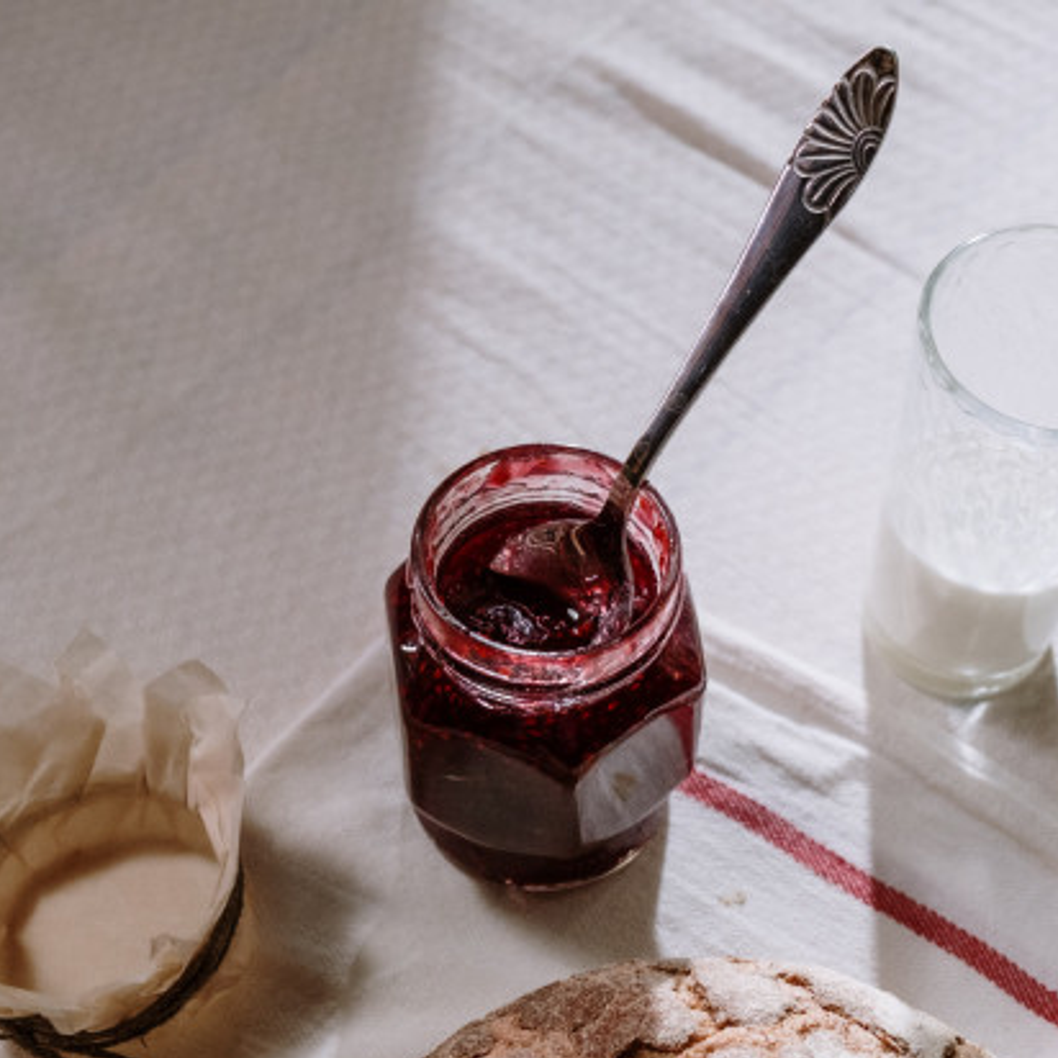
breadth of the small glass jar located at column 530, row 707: 68 millimetres
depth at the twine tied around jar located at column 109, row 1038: 615 millimetres
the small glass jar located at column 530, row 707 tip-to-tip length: 100 millimetres
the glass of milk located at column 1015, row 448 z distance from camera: 630 millimetres
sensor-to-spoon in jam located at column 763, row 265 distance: 606 millimetres
